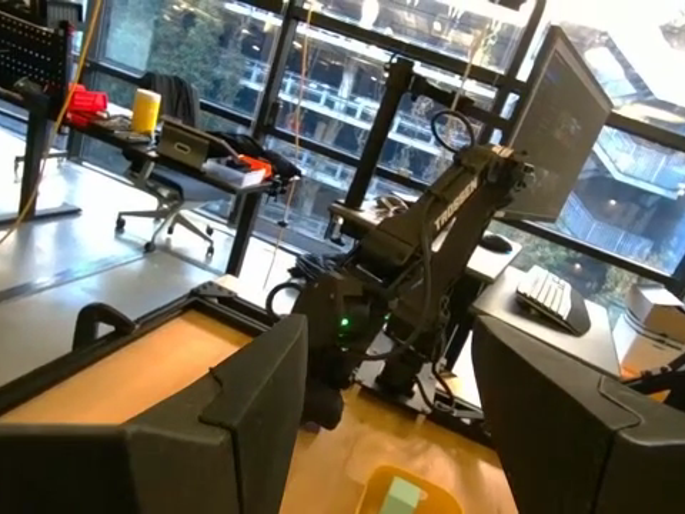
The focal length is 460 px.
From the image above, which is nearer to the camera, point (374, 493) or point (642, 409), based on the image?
point (642, 409)

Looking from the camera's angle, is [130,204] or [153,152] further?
[130,204]

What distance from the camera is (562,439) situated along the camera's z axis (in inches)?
2.61

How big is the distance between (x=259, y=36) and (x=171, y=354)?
343.5 cm

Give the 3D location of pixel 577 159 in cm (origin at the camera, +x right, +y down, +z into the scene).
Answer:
(63.6, -26.5, 124.0)

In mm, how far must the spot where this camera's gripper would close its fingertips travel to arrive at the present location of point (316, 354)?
420

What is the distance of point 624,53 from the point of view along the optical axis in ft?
9.723

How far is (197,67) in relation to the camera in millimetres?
3705

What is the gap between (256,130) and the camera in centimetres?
363.2

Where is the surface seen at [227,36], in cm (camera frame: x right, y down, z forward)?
(-89.7, -172.0, 360.0)

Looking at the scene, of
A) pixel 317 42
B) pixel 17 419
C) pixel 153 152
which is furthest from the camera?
pixel 317 42

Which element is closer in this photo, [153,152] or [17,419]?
[17,419]

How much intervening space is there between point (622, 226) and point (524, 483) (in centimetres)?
361.1

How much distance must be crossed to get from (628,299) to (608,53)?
1.649 metres

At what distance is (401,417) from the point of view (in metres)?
0.698

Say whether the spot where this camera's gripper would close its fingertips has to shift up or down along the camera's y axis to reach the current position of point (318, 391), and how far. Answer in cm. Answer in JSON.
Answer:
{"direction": "down", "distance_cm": 14.5}

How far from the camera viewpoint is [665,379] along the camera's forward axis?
0.605 meters

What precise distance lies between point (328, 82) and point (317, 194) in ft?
2.792

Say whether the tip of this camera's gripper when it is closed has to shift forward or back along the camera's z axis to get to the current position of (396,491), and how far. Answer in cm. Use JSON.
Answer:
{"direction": "forward", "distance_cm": 35.3}

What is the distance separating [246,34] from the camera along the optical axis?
11.686ft

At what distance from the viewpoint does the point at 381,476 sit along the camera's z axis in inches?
19.77

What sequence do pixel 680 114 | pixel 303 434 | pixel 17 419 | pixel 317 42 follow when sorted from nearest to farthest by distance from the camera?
pixel 17 419 → pixel 303 434 → pixel 680 114 → pixel 317 42

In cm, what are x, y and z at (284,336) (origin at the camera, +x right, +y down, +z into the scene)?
(-1.2, 1.6, 9.3)

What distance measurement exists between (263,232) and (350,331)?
3189 mm

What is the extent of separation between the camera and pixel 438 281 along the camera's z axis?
61.2 centimetres

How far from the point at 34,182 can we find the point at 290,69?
192.7cm

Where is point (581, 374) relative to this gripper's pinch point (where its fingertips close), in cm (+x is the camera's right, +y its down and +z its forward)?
(2.8, -0.1, -3.4)
